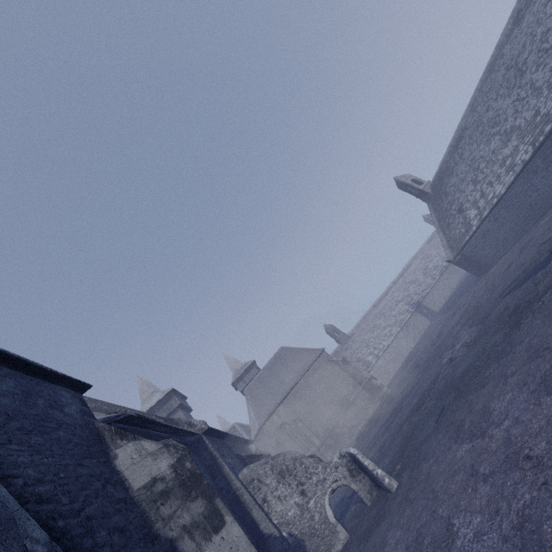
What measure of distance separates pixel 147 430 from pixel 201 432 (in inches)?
150

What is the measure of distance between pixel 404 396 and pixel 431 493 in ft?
48.1

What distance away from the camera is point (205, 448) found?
12.3 meters

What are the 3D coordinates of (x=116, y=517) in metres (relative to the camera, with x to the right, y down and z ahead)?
(-2.39, 3.61, 4.13)

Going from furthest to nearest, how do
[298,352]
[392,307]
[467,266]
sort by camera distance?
[392,307] → [298,352] → [467,266]

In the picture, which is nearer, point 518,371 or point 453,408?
point 518,371

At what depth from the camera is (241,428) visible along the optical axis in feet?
113

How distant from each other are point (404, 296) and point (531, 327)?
138 feet

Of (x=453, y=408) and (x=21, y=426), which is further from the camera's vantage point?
(x=453, y=408)

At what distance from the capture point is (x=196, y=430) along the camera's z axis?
41.8ft

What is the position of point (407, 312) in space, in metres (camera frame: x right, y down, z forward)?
(20.92, 5.83, 43.91)

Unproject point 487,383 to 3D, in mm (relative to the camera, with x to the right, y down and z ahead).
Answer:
(6731, 3413, 8773)

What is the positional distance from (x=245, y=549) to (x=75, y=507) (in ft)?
10.3

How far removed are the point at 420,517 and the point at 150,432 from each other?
844cm

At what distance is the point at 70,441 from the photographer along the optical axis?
4.64 metres

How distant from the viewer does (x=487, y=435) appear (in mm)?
6727

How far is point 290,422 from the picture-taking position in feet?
89.9

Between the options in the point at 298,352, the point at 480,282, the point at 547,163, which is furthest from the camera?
the point at 298,352

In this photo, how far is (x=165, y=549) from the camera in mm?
4457

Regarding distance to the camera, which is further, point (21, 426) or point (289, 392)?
point (289, 392)

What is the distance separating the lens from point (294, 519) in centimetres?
1116

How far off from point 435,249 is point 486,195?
35.3m

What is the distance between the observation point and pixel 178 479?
5.47 m
